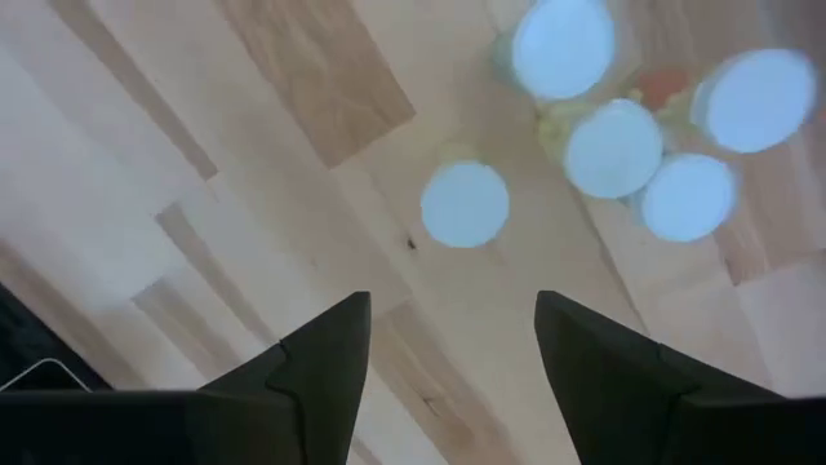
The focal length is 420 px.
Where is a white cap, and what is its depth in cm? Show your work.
Position in the image: (466, 200)
Opposite edges: (421, 204), (509, 204)
Size in the image = 509 - 421 = 88 px
Real size: about 2.6 cm
Distance from the camera = focal length * real size / size in the image = 420 * 2.6 / 88 = 12.4 cm
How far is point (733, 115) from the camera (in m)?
0.113
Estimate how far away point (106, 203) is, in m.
0.200
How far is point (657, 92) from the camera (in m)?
0.168
